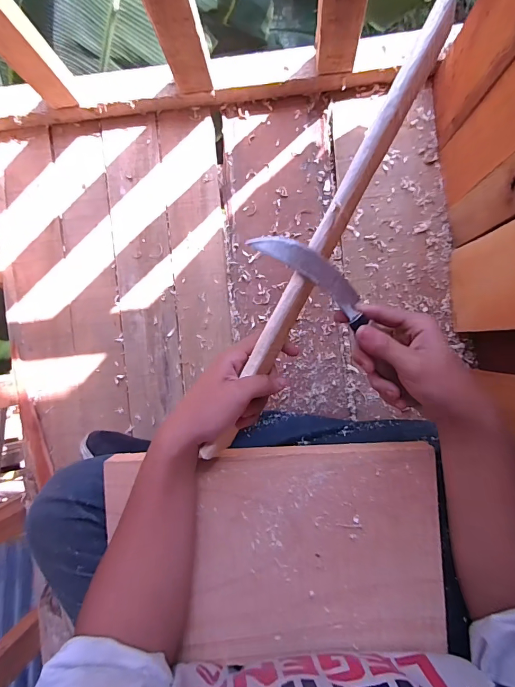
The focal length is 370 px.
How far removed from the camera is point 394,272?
565 mm

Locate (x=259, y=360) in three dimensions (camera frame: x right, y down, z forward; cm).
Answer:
(0.2, 1.6, 33.8)

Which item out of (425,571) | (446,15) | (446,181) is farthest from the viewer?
(446,181)

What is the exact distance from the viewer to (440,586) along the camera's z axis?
0.366 metres

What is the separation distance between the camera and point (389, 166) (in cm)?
56.0

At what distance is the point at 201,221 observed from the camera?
0.594 meters

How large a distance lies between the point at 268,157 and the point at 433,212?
10.39 inches

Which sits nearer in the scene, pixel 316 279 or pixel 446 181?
pixel 316 279

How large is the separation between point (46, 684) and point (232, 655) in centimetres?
16.8

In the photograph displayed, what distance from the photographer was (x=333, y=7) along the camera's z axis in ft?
1.425

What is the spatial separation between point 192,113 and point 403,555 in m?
0.659

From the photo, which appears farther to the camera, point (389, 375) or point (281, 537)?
point (281, 537)

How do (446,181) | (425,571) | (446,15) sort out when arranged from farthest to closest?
(446,181) > (425,571) > (446,15)

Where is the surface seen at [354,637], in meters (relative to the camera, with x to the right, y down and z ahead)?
(0.095, 0.288, 0.365)

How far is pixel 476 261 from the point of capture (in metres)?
0.475

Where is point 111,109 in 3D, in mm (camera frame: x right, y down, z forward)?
(-225, -359, 573)

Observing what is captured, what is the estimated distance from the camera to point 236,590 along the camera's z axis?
0.374 metres

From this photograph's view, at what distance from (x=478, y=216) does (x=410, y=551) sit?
400 mm

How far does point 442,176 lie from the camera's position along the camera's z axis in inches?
21.76

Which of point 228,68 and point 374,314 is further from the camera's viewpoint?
point 228,68

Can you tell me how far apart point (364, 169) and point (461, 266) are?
0.275m

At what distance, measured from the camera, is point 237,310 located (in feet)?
1.941

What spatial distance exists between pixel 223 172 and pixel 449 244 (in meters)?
0.364
